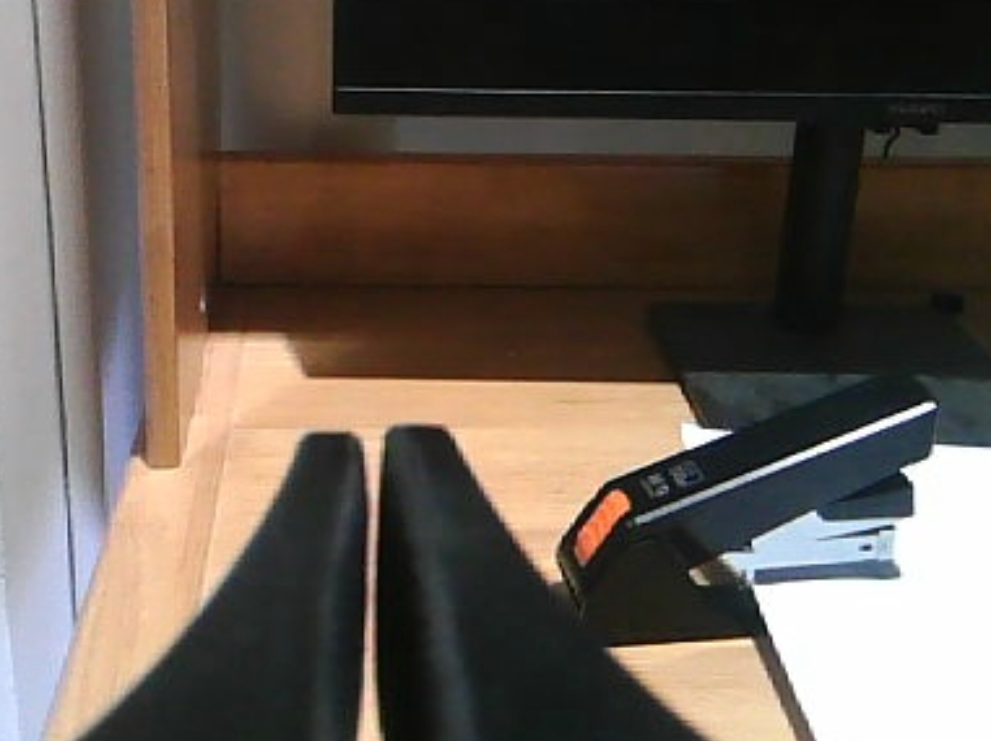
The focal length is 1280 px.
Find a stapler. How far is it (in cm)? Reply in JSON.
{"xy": [797, 497], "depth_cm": 47.0}
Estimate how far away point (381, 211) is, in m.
0.78
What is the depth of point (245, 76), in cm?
77.9
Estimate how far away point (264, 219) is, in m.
0.79
